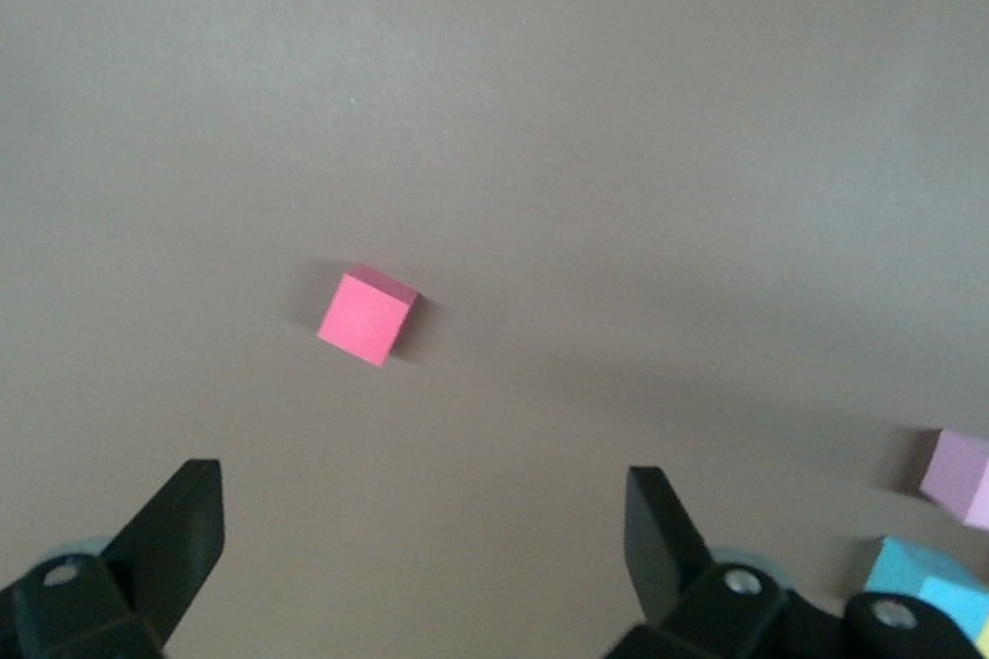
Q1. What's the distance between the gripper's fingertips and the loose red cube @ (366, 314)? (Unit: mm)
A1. About 411 millimetres from the loose red cube @ (366, 314).

